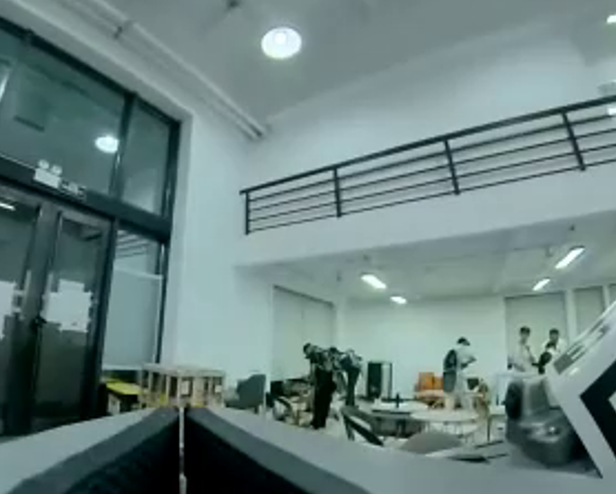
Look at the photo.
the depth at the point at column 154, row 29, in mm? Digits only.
3863
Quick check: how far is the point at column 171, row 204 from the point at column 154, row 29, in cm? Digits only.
256.3
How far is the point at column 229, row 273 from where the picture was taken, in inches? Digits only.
193.3
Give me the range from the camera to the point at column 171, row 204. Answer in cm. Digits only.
441.7
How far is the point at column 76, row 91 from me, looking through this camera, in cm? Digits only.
322.0
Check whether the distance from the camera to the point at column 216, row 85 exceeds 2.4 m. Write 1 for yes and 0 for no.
1
